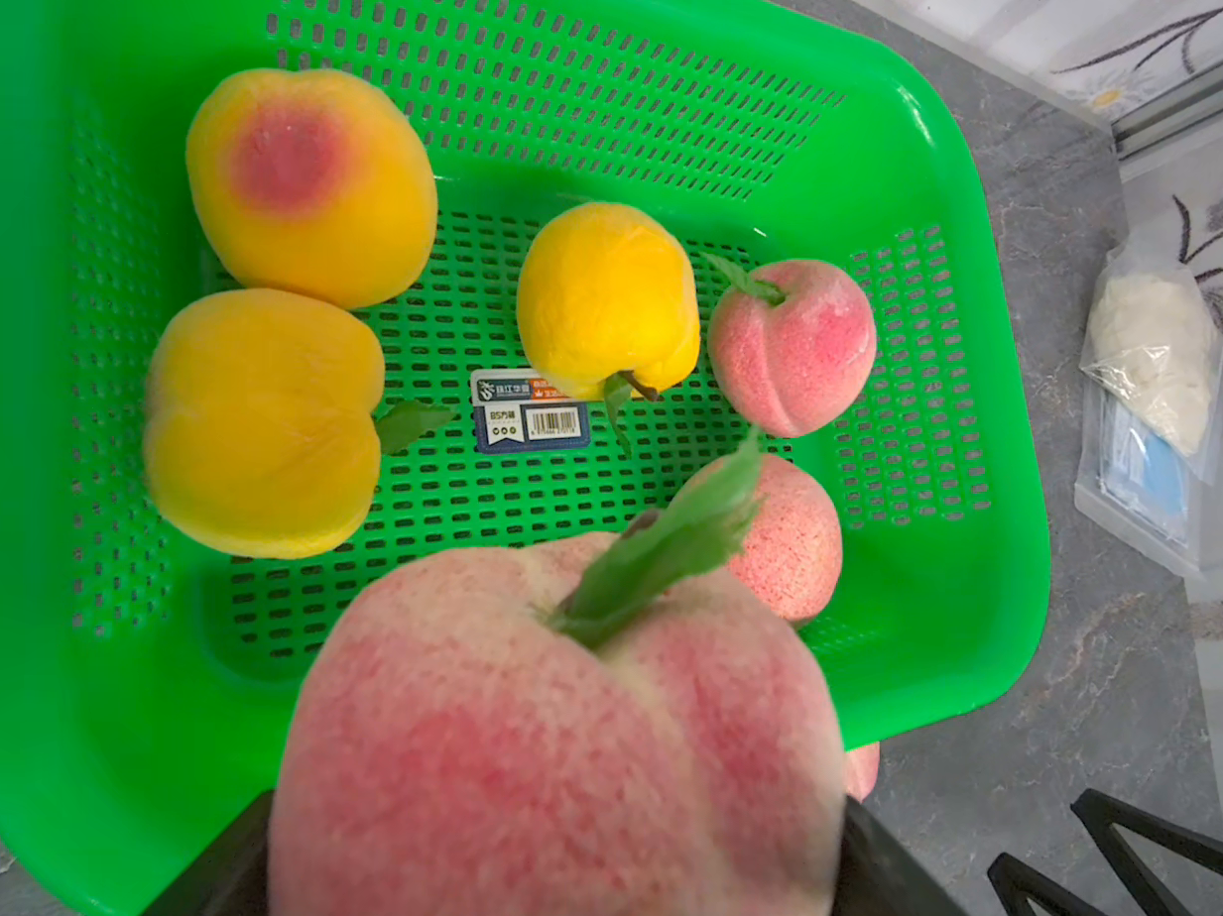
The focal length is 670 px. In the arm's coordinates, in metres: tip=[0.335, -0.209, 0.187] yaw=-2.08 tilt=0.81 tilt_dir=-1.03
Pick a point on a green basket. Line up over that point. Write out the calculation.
Green basket: at (581, 73)
Going straight down, the gripper lands at: (547, 830)
Error right in the picture ≈ 0.070 m
Error up in the picture ≈ 0.222 m
Picture right, in the arm's axes = (cos(yaw), sin(yaw)) = (cos(-2.08), sin(-2.08)) = (-0.487, -0.873)
Picture up, in the arm's axes = (-sin(yaw), cos(yaw)) = (0.873, -0.487)
Move = error right × picture right + error up × picture up = 0.070 × (-0.487, -0.873) + 0.222 × (0.873, -0.487) = (0.160, -0.169) m
Goal = tip + move = (0.335, -0.209) + (0.160, -0.169) = (0.495, -0.378) m
Length of the move = √(0.160² + (-0.169)²) = 0.233 m
Lined up before the move (within 0.02 m)? 0.233 ≥ 0.02, so no
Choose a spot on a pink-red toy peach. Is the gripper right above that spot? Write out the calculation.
Pink-red toy peach: at (794, 325)
Going straight down, the gripper lands at: (547, 830)
Error right in the picture ≈ 0.177 m
Error up in the picture ≈ 0.143 m
Picture right, in the arm's axes = (cos(yaw), sin(yaw)) = (cos(-2.08), sin(-2.08)) = (-0.487, -0.873)
Picture up, in the arm's axes = (-sin(yaw), cos(yaw)) = (0.873, -0.487)
Move = error right × picture right + error up × picture up = 0.177 × (-0.487, -0.873) + 0.143 × (0.873, -0.487) = (0.039, -0.224) m
Goal = tip + move = (0.335, -0.209) + (0.039, -0.224) = (0.374, -0.433) m
Length of the move = √(0.039² + (-0.224)²) = 0.227 m
Lined up (within 0.02 m)? 0.227 ≥ 0.02, so no
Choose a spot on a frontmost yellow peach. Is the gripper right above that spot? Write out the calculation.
Frontmost yellow peach: at (310, 176)
Going straight down, the gripper lands at: (547, 830)
Error right in the picture ≈ -0.028 m
Error up in the picture ≈ 0.147 m
Picture right, in the arm's axes = (cos(yaw), sin(yaw)) = (cos(-2.08), sin(-2.08)) = (-0.487, -0.873)
Picture up, in the arm's axes = (-sin(yaw), cos(yaw)) = (0.873, -0.487)
Move = error right × picture right + error up × picture up = -0.028 × (-0.487, -0.873) + 0.147 × (0.873, -0.487) = (0.142, -0.047) m
Goal = tip + move = (0.335, -0.209) + (0.142, -0.047) = (0.477, -0.256) m
Length of the move = √(0.142² + (-0.047)²) = 0.150 m
Lined up (within 0.02 m)? 0.150 ≥ 0.02, so no
